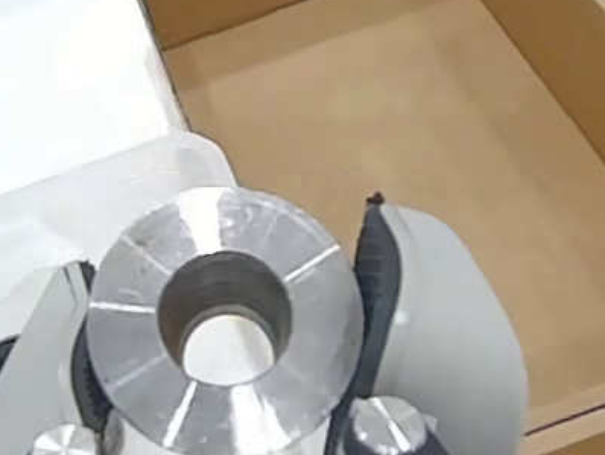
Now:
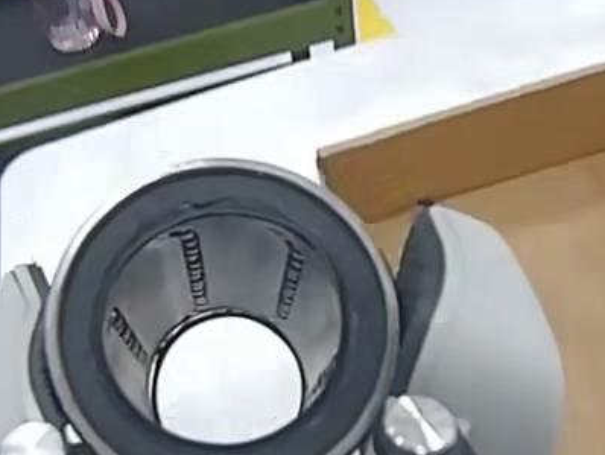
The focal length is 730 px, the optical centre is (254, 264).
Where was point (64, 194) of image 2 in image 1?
out of view
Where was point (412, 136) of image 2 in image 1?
out of view
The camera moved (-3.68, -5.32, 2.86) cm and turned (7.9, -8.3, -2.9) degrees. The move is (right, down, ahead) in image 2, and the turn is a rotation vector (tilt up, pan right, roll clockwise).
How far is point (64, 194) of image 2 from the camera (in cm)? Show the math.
Match in image 1: out of view, so can't triangulate
Estimated depth ~ 54.7 cm
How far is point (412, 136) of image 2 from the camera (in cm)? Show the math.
Match in image 1: out of view, so can't triangulate
Estimated depth ~ 41.3 cm
